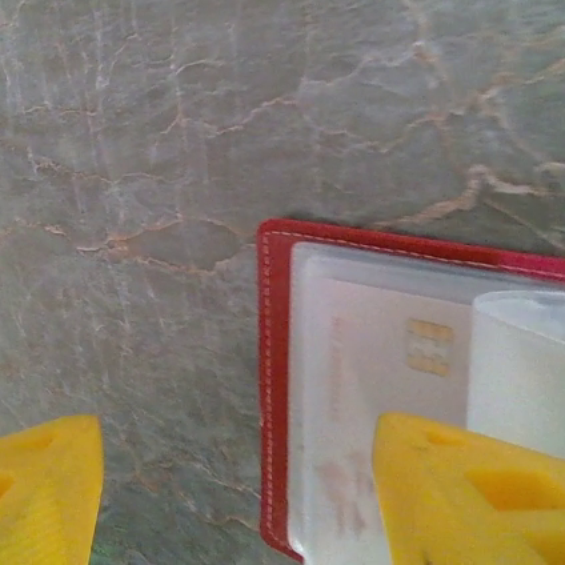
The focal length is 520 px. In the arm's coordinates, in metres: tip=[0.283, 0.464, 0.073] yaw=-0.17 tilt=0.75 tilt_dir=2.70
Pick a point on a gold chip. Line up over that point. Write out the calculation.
Gold chip: pixel (423, 345)
Going straight down, the gripper lands at: (369, 344)
Error right in the picture ~ 0.013 m
Error up in the picture ~ 0.004 m
Picture right, in the arm's axes = (cos(yaw), sin(yaw)) = (cos(-0.17), sin(-0.17)) = (0.986, -0.169)
Picture up, in the arm's axes = (-sin(yaw), cos(yaw)) = (0.169, 0.986)
Move = error right * picture right + error up * picture up = 0.013 * (0.986, -0.169) + 0.004 * (0.169, 0.986) = (0.013, 0.002) m
New position = tip + move = (0.283, 0.464) + (0.013, 0.002) = (0.296, 0.466) m
Length of the move = sqrt(0.013**2 + 0.002**2) = 0.013 m
Lined up before the move (within 0.02 m)? 0.013 < 0.02, so yes
